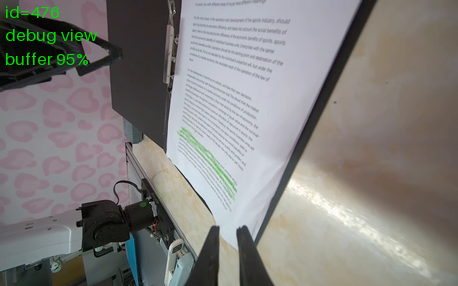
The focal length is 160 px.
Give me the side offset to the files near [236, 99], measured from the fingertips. Right: 1 cm
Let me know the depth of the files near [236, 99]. ~17 cm
